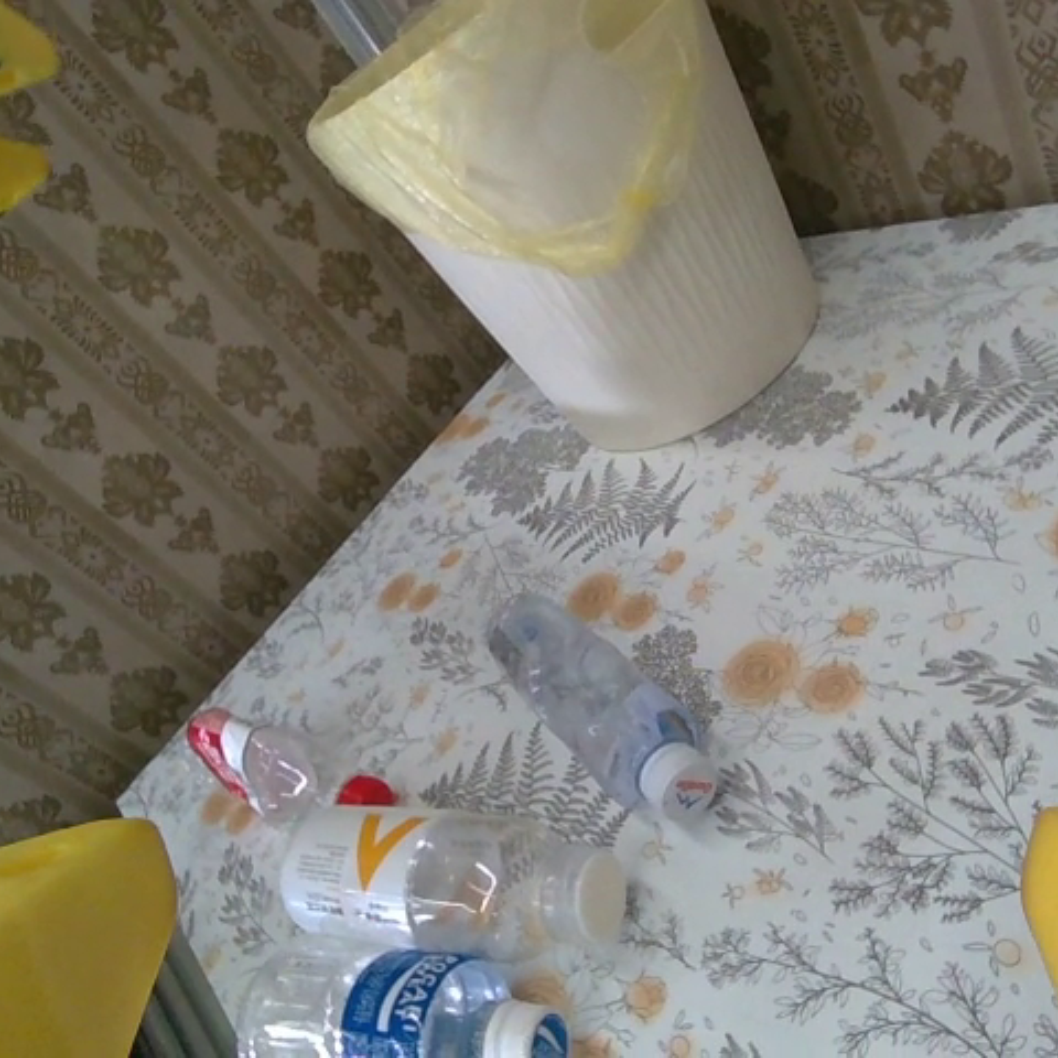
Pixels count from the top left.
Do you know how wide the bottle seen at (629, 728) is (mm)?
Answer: about 51 millimetres
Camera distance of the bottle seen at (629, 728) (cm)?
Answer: about 40.2 centimetres
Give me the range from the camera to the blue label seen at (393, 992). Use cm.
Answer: about 35.1 centimetres
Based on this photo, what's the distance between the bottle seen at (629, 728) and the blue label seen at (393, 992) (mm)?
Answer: about 148 millimetres
